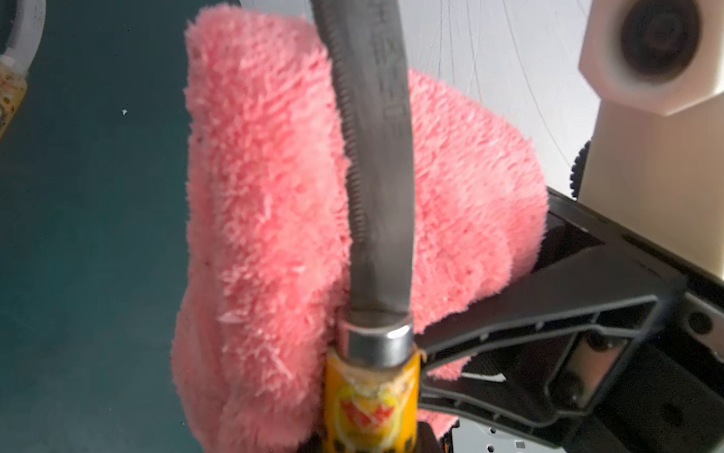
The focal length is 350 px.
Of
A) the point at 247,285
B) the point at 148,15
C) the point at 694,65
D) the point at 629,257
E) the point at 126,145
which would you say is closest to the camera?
the point at 247,285

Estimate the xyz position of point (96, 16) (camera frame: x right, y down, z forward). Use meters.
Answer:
(-0.200, -0.147, 0.278)

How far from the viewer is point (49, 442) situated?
0.185 metres

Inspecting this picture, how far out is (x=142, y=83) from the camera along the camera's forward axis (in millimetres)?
302

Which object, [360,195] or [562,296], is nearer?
[360,195]

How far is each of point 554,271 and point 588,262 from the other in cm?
1.2

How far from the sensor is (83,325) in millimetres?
214

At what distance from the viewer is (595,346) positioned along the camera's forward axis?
10.4cm

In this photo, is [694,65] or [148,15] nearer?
[694,65]

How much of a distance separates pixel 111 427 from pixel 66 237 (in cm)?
11.2

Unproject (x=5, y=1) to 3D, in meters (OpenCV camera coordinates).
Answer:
(-0.215, -0.126, 0.223)

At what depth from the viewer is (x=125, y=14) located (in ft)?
1.002

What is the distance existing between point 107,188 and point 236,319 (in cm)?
24.7

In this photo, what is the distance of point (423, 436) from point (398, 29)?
0.229 feet

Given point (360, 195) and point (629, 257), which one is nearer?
point (360, 195)

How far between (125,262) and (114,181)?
0.055m

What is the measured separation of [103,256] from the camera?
9.28 inches

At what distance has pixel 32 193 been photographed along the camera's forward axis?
0.686 ft

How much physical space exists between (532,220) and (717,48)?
1.93 inches

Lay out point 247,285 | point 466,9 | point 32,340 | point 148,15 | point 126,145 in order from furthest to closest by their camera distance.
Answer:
point 466,9 > point 148,15 > point 126,145 > point 32,340 > point 247,285

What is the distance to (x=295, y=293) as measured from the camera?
0.062 meters

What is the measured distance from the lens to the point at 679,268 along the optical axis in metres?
0.101

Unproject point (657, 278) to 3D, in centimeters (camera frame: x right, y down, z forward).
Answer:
(8.1, 1.3, 9.6)
